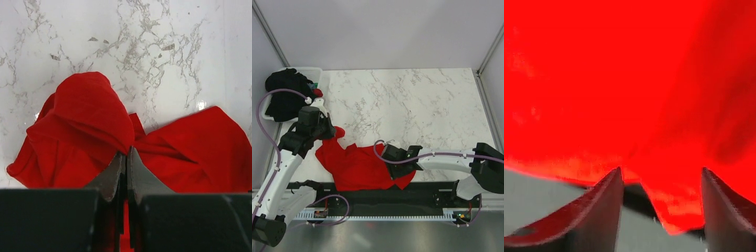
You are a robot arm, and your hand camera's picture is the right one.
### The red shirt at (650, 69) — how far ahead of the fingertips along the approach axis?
Roughly 3.0 cm ahead of the tips.

